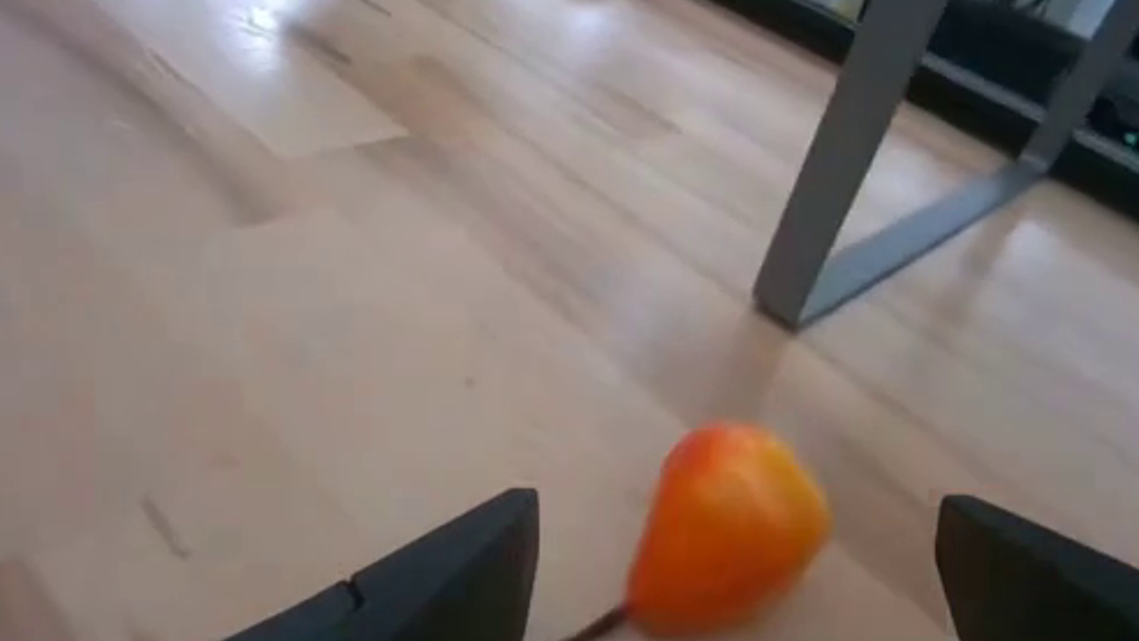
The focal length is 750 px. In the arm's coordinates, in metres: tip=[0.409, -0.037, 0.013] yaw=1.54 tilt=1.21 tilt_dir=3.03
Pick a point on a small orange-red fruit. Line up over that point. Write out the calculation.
Small orange-red fruit: at (730, 526)
Spot straight below the gripper: (737, 560)
Gap right in the picture ~ -0.001 m
Gap up in the picture ~ 0.003 m
Picture right, in the arm's axes = (cos(yaw), sin(yaw)) = (cos(1.54), sin(1.54)) = (0.031, 1.000)
Picture up, in the arm's axes = (-sin(yaw), cos(yaw)) = (-1.000, 0.031)
Move = gap right * picture right + gap up * picture up = -0.001 * (0.031, 1.000) + 0.003 * (-1.000, 0.031) = (-0.003, -0.001) m
New position = tip + move = (0.409, -0.037) + (-0.003, -0.001) = (0.406, -0.038) m
Distance to move = sqrt((-0.003)**2 + (-0.001)**2) = 0.003 m
Lined up before the move (within 0.02 m)? 0.003 < 0.02, so yes
